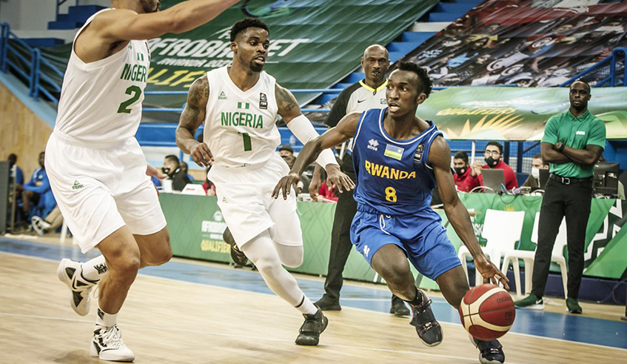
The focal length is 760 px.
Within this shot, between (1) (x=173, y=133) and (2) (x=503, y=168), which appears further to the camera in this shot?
(1) (x=173, y=133)

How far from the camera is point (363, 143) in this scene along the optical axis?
208 inches

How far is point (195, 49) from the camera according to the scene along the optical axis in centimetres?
2172

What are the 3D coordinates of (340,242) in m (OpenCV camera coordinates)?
(0.27, 0.60, 7.63)

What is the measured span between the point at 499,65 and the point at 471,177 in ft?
19.1

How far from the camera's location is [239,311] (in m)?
7.12

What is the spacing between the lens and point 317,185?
6.39 meters

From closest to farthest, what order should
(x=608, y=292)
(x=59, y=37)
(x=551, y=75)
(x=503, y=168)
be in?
(x=608, y=292) → (x=503, y=168) → (x=551, y=75) → (x=59, y=37)

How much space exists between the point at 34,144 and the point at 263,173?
14757mm

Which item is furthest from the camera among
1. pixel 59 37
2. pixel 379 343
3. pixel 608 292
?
pixel 59 37

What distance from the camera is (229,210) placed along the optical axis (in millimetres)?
5625

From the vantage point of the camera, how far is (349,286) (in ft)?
33.4

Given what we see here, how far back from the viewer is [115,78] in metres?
4.54

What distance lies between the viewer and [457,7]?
1878 centimetres

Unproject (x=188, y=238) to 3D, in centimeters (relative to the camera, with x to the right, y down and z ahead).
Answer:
(-214, 96, 1303)

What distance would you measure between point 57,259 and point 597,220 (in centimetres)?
765

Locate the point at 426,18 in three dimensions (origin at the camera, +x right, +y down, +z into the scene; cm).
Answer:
(284, -411, 1920)

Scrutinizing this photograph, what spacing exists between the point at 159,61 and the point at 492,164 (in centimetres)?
1291

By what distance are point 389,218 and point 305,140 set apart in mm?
1005

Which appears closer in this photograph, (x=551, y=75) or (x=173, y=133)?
(x=551, y=75)

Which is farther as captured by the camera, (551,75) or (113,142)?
(551,75)

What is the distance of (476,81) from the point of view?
51.7 feet

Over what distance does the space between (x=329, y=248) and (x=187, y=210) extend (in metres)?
3.14
